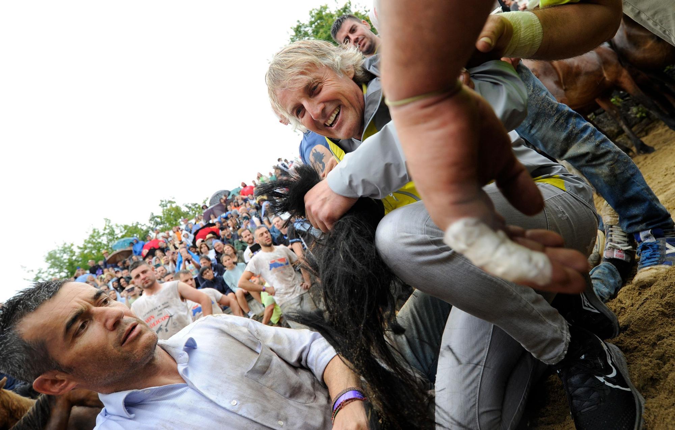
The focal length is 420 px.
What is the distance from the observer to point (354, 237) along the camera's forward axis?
4.71 ft

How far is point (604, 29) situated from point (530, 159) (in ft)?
1.68

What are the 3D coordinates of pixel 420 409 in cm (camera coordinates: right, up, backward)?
(28, -66, -143)

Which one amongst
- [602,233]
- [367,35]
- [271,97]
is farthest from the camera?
[367,35]

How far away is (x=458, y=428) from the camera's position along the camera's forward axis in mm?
1423

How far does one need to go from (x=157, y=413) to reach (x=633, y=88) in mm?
7018

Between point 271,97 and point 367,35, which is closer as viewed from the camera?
point 271,97

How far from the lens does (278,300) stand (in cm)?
625

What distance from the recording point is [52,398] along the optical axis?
103 inches

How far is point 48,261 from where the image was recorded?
104ft

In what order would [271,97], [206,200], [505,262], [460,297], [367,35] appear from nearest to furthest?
[505,262], [460,297], [271,97], [367,35], [206,200]

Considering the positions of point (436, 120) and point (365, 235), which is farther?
point (365, 235)

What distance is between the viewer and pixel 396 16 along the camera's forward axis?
58cm

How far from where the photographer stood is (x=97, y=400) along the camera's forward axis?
284 centimetres

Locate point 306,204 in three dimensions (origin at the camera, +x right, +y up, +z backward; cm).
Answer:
(-11, 4, -155)

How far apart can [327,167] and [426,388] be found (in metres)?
0.98

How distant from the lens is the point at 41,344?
5.98 feet

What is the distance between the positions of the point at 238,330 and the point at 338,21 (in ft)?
12.1

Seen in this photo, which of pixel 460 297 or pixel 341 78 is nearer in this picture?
pixel 460 297

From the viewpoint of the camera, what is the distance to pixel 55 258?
1259 inches

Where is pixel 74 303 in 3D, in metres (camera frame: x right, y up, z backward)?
(-1.20, -0.40, -1.92)

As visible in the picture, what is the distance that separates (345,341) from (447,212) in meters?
1.01

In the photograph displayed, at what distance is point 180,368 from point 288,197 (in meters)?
0.96
